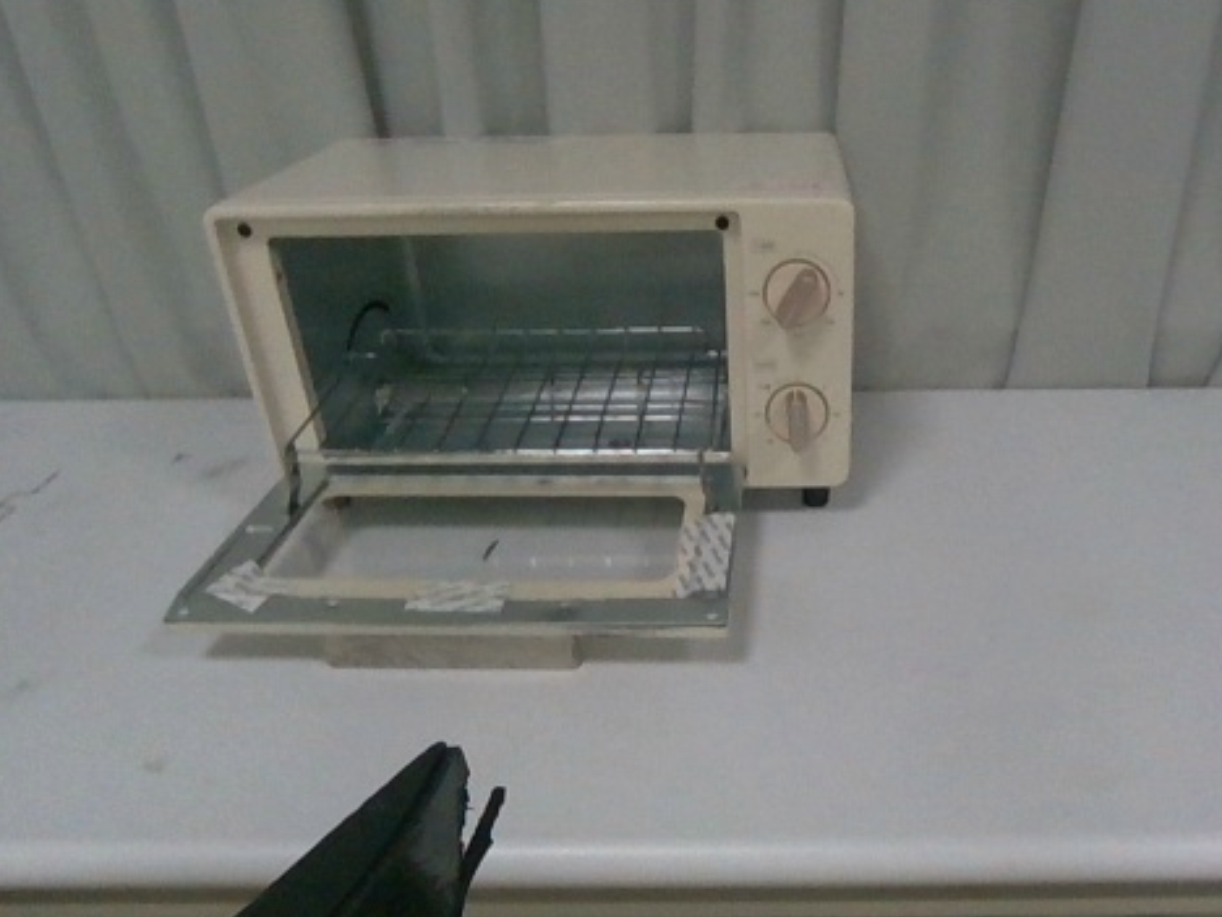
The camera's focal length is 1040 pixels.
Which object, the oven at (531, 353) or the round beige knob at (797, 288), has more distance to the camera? oven
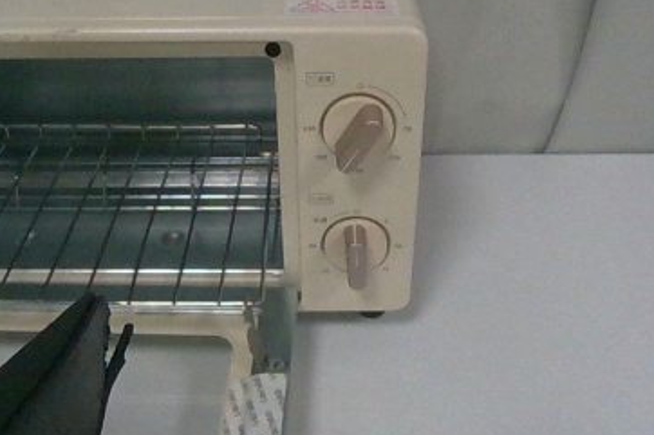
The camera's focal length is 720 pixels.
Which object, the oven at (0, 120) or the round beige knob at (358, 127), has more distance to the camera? oven
